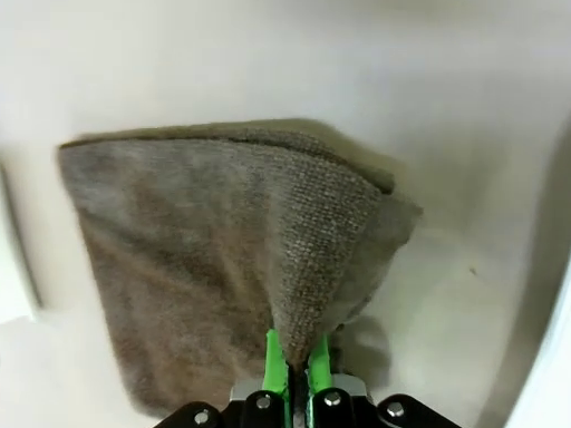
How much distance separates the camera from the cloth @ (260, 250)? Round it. It's about 14 cm away.
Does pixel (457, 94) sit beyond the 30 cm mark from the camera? no
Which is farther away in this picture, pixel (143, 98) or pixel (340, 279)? pixel (143, 98)
